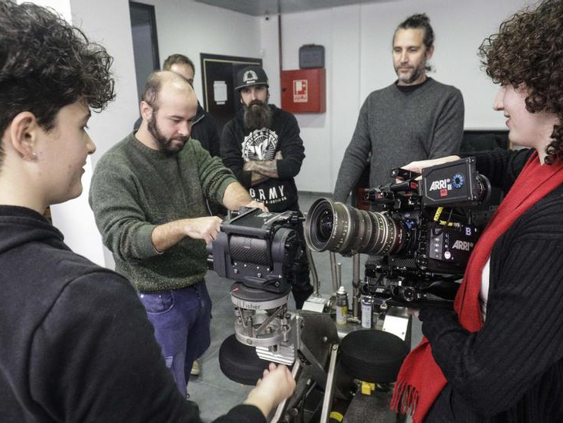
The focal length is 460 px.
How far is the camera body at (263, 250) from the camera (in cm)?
117.3
